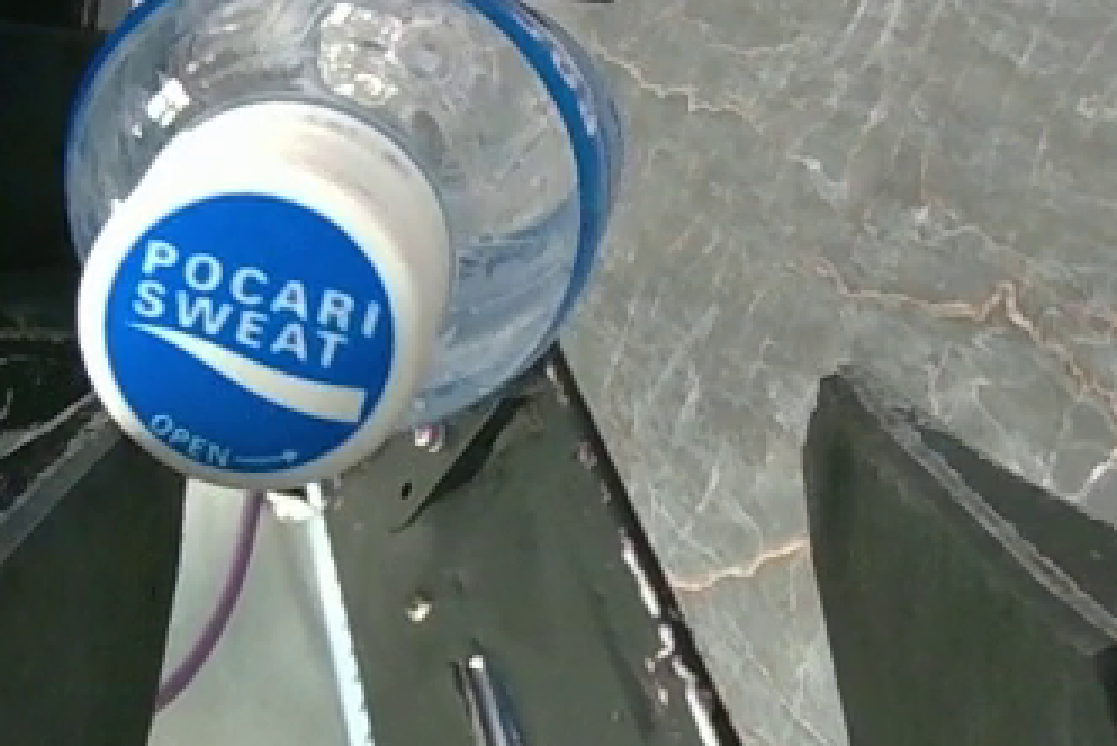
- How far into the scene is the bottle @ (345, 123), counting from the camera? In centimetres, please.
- Looks like 13 cm.
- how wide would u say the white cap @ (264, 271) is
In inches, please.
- That'd be about 1 in.
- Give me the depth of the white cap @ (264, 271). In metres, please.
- The white cap @ (264, 271) sits about 0.12 m away.
